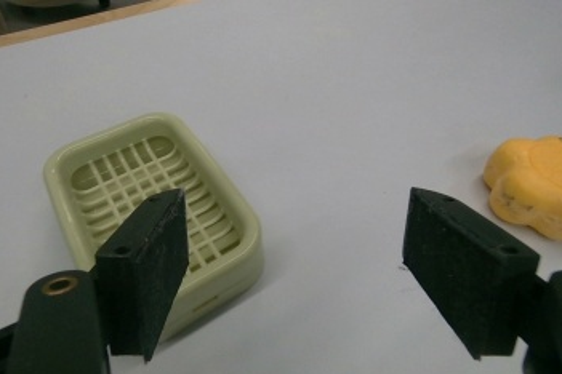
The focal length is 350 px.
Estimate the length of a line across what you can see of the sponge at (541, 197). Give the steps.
Physical span ~ 5.7 cm
Edges: (541, 138), (541, 234)
Span in the image = 234 - 138 = 96 px
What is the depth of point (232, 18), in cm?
36.4
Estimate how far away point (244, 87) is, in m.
0.292
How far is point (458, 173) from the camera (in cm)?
23.5
